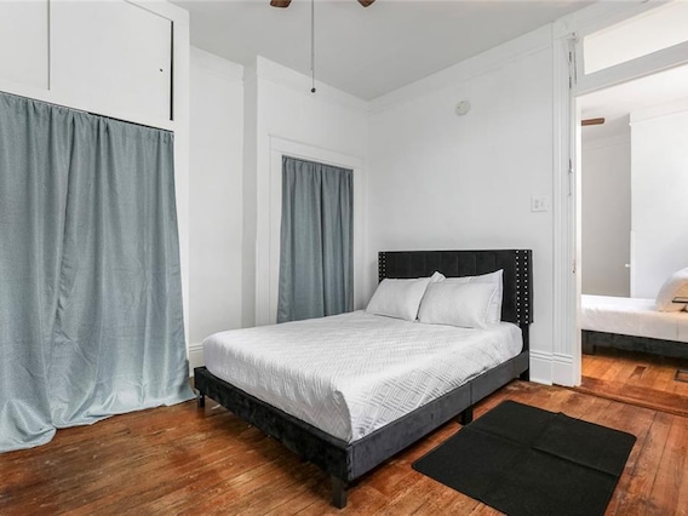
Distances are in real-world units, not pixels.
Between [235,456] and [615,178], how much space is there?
6110 millimetres

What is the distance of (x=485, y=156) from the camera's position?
3.43 meters

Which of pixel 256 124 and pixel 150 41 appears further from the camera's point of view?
pixel 256 124

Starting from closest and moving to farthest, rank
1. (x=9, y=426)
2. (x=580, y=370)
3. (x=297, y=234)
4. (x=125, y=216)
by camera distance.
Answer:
(x=9, y=426) < (x=125, y=216) < (x=580, y=370) < (x=297, y=234)

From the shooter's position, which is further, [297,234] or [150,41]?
[297,234]

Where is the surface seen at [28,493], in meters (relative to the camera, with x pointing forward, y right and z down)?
(1.73, -1.40, 1.04)

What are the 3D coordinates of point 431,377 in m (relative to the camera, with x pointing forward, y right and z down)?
(2.04, 0.47, 0.64)

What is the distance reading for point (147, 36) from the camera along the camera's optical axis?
2.71 m

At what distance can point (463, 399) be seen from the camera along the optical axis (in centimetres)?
224

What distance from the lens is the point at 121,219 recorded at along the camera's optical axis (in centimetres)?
260

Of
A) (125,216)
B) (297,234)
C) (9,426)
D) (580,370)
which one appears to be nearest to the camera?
(9,426)

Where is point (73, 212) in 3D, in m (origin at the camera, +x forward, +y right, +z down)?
(2.42, -1.68, -0.28)

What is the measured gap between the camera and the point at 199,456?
2.03 m

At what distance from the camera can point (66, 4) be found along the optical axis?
93.8 inches

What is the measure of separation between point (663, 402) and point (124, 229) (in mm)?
3857

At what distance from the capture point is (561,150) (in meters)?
2.94

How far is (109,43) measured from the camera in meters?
2.55

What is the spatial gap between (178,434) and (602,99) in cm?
540

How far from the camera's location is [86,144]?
248 cm

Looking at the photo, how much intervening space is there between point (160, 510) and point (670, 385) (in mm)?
3530

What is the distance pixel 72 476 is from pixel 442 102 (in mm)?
3924

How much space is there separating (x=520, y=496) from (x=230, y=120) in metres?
3.60

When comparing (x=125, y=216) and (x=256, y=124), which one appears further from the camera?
(x=256, y=124)
